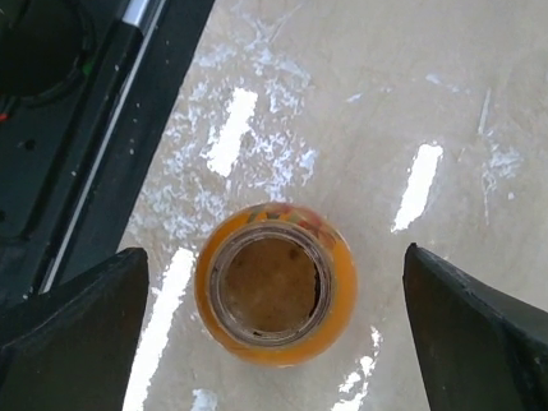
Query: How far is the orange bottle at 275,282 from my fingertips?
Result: 0.012m
